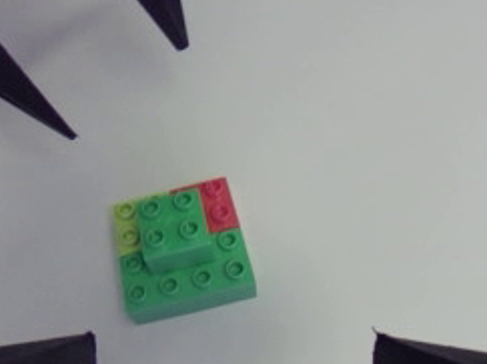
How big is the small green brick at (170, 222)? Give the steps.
Physical size ≈ 3.5 cm
Endpoints: (163, 195), (182, 267)
Size in pixels = √((182 - 163)² + (267 - 195)²) = 74 px
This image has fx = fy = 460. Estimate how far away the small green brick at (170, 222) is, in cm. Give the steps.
Distance from the camera = focal length × physical size / size in pixels = 460 × 3.5 / 74 = 21.8 cm
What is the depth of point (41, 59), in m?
0.339
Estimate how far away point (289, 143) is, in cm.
27.4
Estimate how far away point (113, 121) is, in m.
0.294
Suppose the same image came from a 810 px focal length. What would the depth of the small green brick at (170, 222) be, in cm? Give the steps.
Distance from the camera = focal length × physical size / size in pixels = 810 × 3.5 / 74 = 38.3 cm
